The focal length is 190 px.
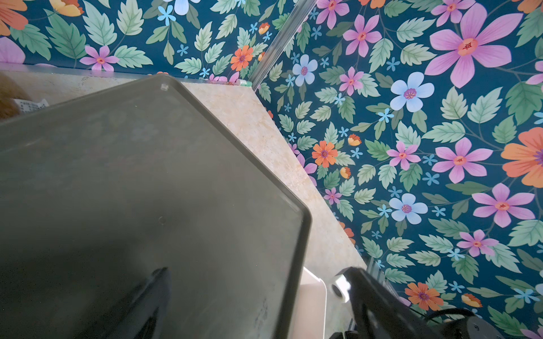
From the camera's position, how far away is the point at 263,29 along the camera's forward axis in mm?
580

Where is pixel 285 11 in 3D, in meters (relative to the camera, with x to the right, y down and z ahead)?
(0.068, -0.453, 0.571)

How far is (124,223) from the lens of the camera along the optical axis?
106 millimetres

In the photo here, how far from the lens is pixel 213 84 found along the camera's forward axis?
1.919 feet

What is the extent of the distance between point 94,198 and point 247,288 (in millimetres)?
106

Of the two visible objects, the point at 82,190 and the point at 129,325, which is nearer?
the point at 129,325

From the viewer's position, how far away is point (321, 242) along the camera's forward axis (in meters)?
0.537

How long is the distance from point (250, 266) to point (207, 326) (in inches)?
1.70

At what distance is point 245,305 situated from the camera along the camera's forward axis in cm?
12.5

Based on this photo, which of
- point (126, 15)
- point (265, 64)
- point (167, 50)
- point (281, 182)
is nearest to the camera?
point (281, 182)

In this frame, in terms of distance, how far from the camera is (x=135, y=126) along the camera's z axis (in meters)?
0.136

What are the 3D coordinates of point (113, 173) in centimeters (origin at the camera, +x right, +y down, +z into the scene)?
(-9.0, 0.1, 11.5)

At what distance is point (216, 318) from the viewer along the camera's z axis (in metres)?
0.111

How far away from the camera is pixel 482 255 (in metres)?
0.484

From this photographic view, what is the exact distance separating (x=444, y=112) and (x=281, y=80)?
47.7 cm

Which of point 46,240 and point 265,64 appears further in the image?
point 265,64

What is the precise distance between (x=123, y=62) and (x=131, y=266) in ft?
1.583

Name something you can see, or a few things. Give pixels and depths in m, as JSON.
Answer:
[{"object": "grey cabinet", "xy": [147, 175], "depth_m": 0.126}]
